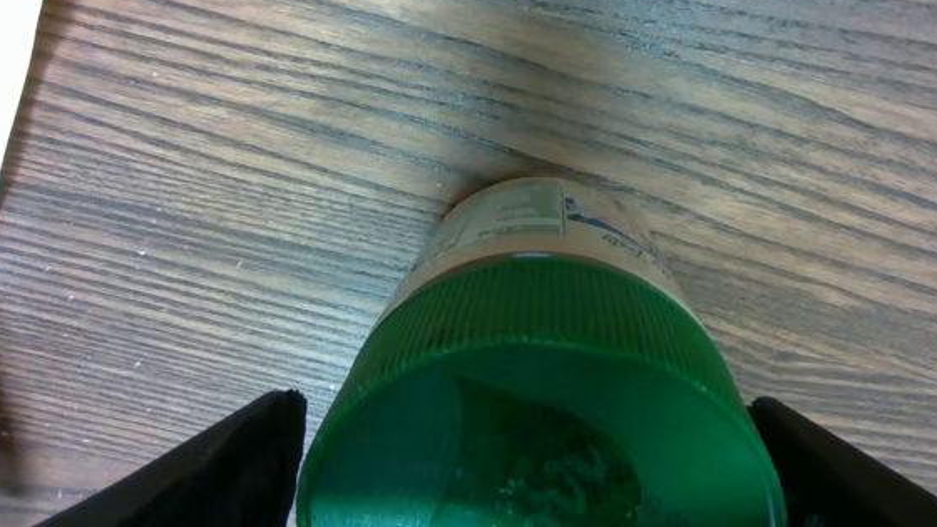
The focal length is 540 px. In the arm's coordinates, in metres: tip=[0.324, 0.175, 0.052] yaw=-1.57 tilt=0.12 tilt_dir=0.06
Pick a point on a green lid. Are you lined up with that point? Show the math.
Green lid: pixel (539, 409)
Where the gripper would land: (527, 284)
Error right in the picture ~ 0.002 m
Error up in the picture ~ 0.020 m (measured in the arm's xy plane; from this camera angle, the point appears below the landing spot)
Picture right, in the arm's axes = (cos(yaw), sin(yaw)) = (cos(-1.57), sin(-1.57)) = (0.001, -1.000)
Picture up, in the arm's axes = (-sin(yaw), cos(yaw)) = (1.000, 0.001)
Move = error right * picture right + error up * picture up = 0.002 * (0.001, -1.000) + 0.020 * (1.000, 0.001) = (0.020, -0.002) m
Goal = tip + move = (0.324, 0.175) + (0.020, -0.002) = (0.344, 0.173) m
Distance to move = sqrt(0.020**2 + (-0.002)**2) = 0.02010 m
Lined up (within 0.02 m)? 0.02010 >= 0.02, so no
